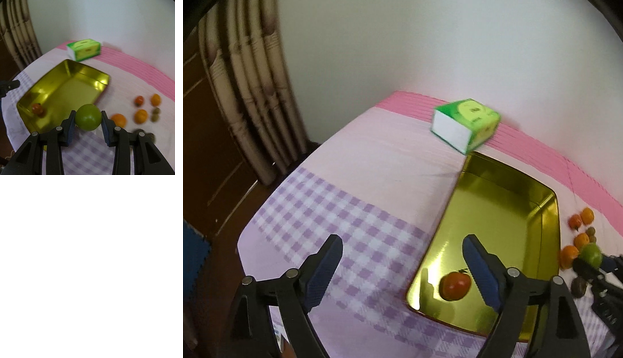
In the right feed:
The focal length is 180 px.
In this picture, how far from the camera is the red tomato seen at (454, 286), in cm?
15.5
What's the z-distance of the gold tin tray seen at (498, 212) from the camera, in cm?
24.1
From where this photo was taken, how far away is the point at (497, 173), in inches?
10.2
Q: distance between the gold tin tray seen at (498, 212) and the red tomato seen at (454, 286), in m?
0.141
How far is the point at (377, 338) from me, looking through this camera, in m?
0.130
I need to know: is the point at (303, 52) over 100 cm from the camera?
no
